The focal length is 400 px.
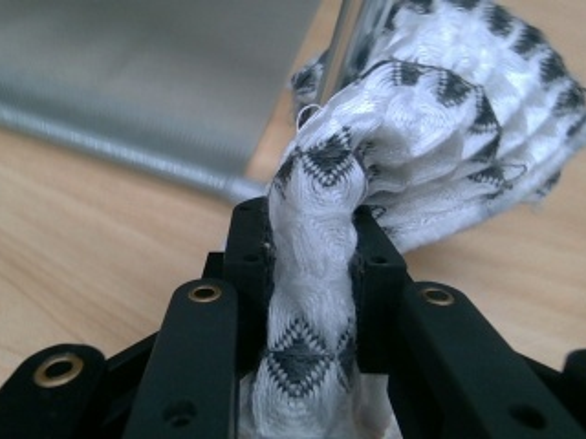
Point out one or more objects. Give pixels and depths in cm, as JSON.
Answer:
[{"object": "cloth", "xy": [445, 110], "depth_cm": 8.9}]

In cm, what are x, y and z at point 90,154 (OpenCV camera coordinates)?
(-8.5, -2.7, 16.2)

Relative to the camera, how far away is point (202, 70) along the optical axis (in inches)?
7.81

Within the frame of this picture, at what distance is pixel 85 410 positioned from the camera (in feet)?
0.165

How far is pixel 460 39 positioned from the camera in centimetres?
10.2

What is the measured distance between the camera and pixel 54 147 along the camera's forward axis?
161 millimetres

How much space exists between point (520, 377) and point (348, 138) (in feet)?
0.170

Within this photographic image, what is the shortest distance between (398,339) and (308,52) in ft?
0.598

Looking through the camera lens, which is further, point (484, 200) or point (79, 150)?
point (79, 150)

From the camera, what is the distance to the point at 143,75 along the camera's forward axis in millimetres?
190

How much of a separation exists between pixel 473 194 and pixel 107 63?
177 mm

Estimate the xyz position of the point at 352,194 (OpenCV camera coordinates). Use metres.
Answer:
(0.012, -0.005, 0.083)

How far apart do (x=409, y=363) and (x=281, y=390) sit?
0.077 feet

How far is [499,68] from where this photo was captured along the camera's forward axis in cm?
10.2

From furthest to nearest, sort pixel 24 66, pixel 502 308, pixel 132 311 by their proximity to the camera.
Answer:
pixel 24 66
pixel 502 308
pixel 132 311

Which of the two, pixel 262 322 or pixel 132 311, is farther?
pixel 132 311

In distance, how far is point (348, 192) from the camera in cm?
8.3

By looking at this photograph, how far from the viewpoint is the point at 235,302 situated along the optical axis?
7.0 centimetres
